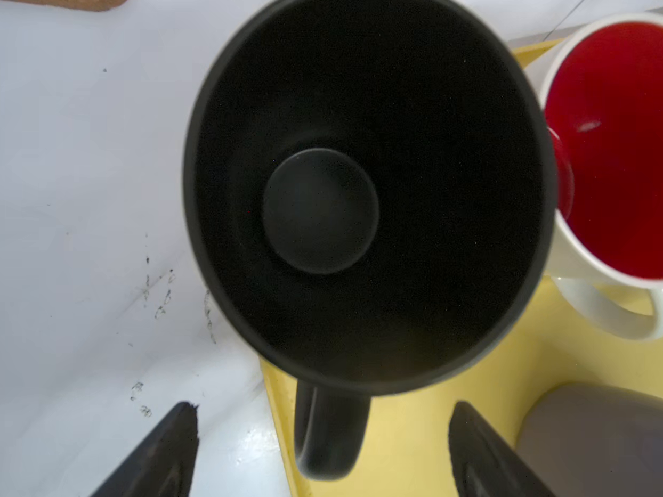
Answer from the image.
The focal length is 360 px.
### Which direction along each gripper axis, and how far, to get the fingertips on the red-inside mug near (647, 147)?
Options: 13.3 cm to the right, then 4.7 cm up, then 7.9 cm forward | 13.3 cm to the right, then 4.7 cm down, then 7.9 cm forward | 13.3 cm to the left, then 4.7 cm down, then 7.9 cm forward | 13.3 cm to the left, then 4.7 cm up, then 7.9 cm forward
13.3 cm to the right, then 4.7 cm up, then 7.9 cm forward

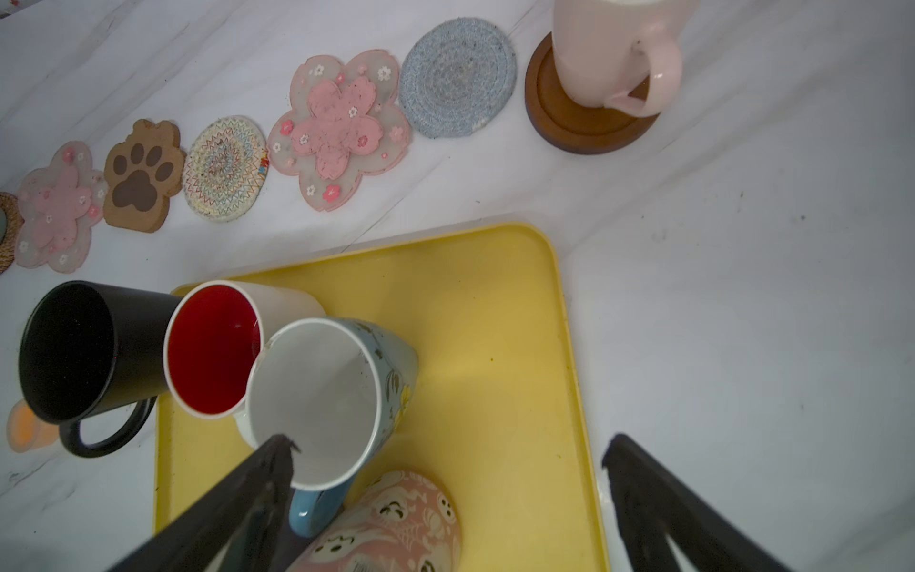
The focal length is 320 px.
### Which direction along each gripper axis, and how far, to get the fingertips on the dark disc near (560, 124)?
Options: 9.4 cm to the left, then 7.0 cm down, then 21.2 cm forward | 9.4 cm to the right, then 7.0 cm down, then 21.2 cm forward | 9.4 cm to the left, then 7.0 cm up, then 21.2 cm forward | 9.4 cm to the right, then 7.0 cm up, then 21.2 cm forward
9.4 cm to the right, then 7.0 cm up, then 21.2 cm forward

